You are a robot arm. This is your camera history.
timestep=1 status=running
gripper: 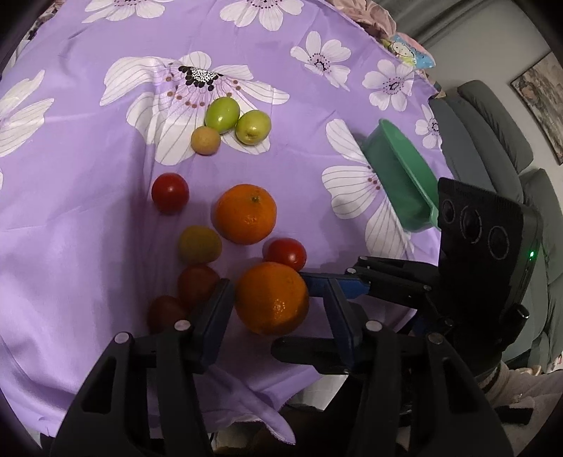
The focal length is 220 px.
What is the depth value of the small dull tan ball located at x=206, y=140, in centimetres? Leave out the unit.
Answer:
16.2
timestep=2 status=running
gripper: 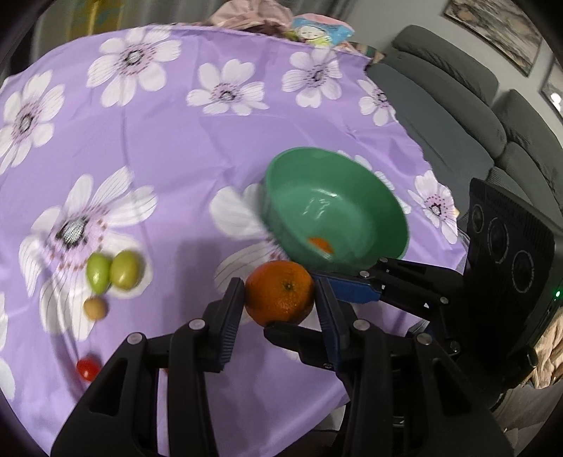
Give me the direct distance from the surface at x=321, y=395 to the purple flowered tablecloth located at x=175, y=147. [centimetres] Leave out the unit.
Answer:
41.3
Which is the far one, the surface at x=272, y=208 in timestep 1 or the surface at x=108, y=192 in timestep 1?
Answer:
surface at x=272, y=208 in timestep 1
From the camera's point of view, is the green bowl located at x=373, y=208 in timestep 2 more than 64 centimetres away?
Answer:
nope
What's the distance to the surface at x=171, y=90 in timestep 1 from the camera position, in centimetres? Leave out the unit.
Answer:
16.4
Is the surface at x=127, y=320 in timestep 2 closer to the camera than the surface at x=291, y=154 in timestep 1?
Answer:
yep
